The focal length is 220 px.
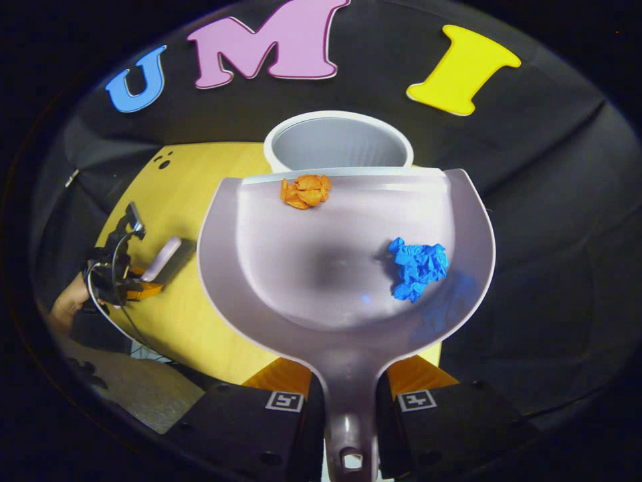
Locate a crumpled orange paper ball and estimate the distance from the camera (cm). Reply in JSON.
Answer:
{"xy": [305, 191], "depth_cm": 16.7}

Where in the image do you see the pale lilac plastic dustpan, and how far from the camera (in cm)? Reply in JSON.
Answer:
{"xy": [319, 281], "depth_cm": 16.0}

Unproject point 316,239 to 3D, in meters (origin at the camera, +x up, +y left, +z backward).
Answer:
(0.002, 0.004, -0.170)

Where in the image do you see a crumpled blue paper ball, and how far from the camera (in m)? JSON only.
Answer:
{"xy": [417, 268], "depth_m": 0.142}

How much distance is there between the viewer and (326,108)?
0.44 m

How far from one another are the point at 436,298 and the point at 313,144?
38.8 cm

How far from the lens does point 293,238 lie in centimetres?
17.3

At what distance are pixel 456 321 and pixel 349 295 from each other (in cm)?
8.0

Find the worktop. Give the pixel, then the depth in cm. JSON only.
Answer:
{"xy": [186, 201], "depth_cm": 54.6}

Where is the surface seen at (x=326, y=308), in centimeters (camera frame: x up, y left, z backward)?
(-5.6, -0.3, -15.1)

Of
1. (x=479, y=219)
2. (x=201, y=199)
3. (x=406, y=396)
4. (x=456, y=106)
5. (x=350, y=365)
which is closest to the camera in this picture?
(x=406, y=396)

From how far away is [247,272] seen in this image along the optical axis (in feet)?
0.54

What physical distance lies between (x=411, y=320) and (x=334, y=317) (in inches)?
2.21

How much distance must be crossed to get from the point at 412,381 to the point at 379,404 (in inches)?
0.87

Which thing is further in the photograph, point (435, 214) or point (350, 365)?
point (435, 214)

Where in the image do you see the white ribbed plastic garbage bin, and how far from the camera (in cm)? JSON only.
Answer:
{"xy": [336, 138], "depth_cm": 38.7}

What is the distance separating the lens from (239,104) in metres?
0.45

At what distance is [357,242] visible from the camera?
6.48 inches

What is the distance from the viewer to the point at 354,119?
354mm

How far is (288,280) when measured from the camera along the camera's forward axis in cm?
16.3

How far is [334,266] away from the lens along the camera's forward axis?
0.533 ft

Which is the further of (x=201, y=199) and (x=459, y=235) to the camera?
(x=201, y=199)
